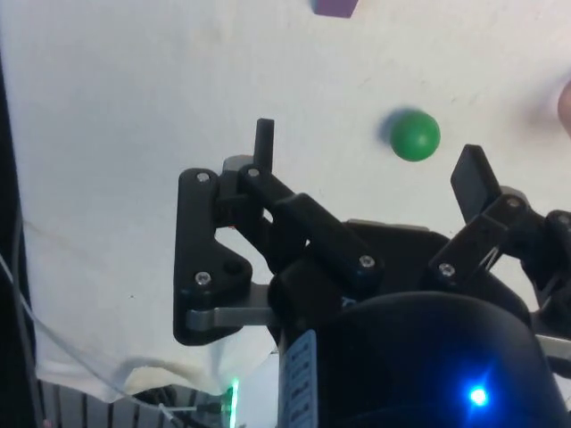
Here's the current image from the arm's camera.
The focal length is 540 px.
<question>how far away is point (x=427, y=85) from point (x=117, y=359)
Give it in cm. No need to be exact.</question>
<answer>56 cm</answer>
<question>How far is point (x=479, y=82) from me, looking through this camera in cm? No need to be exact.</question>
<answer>47 cm</answer>
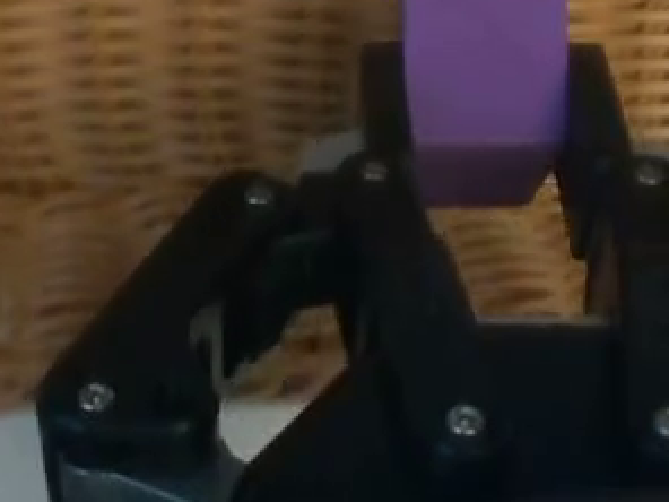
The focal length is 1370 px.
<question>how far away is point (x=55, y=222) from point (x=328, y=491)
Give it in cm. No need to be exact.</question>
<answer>20 cm</answer>
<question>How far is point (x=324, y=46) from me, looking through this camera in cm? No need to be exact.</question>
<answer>32 cm</answer>
